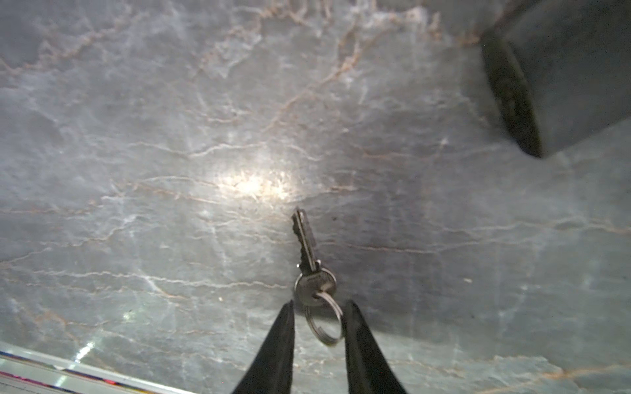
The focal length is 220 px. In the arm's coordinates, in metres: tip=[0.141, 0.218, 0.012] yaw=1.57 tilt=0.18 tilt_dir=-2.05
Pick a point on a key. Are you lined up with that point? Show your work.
Key: at (316, 279)
Spot straight below the gripper: (318, 308)
Offset right in the picture ~ -0.001 m
Offset up in the picture ~ 0.016 m
Picture right, in the arm's axes = (cos(yaw), sin(yaw)) = (cos(1.57), sin(1.57)) = (0.001, 1.000)
Picture up, in the arm's axes = (-sin(yaw), cos(yaw)) = (-1.000, 0.001)
Move = offset right * picture right + offset up * picture up = -0.001 * (0.001, 1.000) + 0.016 * (-1.000, 0.001) = (-0.016, -0.001) m
Target = tip + move = (0.141, 0.218) + (-0.016, -0.001) = (0.125, 0.217) m
Distance to move = sqrt((-0.016)**2 + (-0.001)**2) = 0.016 m
Lined up (within 0.02 m)? 0.016 < 0.02, so yes
